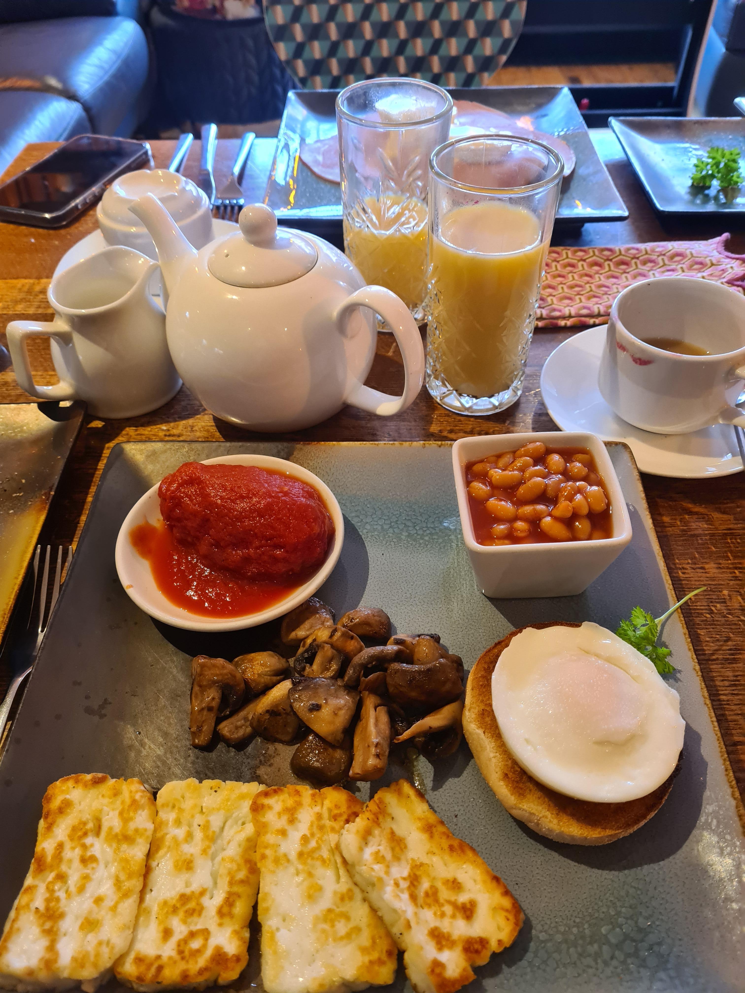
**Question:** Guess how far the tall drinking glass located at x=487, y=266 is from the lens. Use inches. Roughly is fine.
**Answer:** 16 inches

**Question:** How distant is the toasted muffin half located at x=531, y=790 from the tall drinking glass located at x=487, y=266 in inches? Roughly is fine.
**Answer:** 10 inches

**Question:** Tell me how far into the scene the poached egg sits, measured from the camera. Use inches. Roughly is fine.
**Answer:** 12 inches

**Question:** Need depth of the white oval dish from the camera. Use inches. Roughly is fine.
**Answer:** 14 inches

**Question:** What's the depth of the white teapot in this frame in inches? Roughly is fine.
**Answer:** 16 inches

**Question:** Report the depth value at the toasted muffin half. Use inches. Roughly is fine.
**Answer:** 12 inches

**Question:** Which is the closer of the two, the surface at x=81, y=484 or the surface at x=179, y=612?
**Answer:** The surface at x=179, y=612

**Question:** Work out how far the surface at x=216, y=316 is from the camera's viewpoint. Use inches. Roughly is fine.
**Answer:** 16 inches

